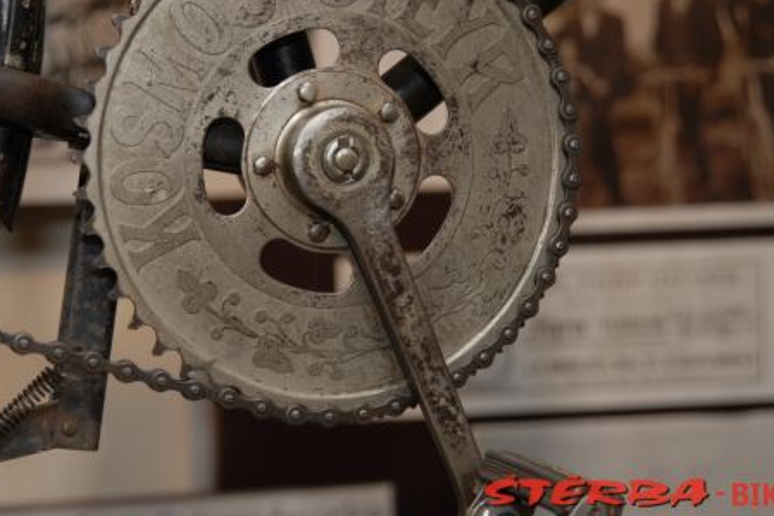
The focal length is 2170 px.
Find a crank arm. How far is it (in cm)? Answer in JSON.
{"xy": [385, 270], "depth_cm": 95.2}
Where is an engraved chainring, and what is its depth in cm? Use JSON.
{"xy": [219, 85], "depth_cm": 94.1}
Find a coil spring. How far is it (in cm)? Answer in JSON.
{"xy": [9, 416], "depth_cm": 96.4}
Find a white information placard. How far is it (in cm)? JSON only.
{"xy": [650, 332], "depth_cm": 140.1}
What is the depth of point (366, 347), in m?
0.967
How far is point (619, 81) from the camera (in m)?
1.395
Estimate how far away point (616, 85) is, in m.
1.395
